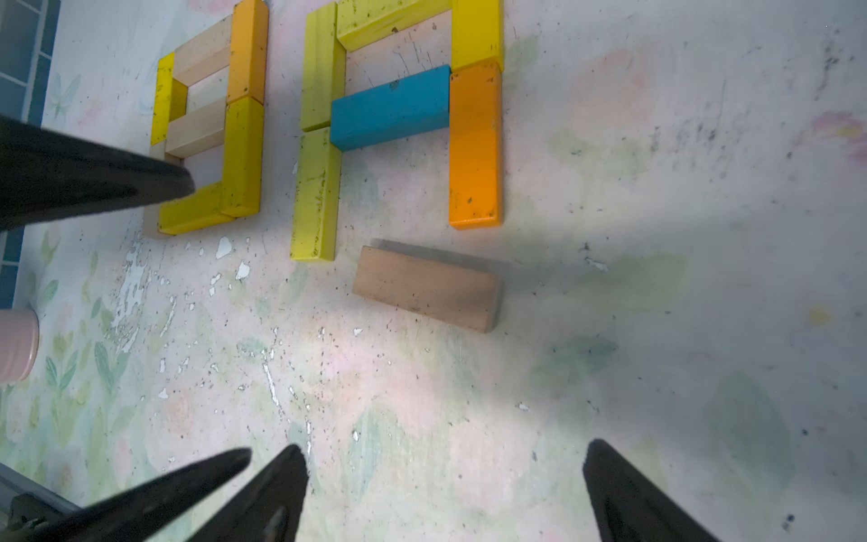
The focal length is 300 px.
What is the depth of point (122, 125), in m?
0.381
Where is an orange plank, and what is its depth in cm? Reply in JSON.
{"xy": [477, 83], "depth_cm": 17.9}
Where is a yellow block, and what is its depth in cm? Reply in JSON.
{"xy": [317, 189], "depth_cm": 21.9}
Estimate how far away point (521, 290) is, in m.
0.170
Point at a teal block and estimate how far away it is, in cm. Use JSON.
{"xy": [398, 109], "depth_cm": 19.8}
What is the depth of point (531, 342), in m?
0.165
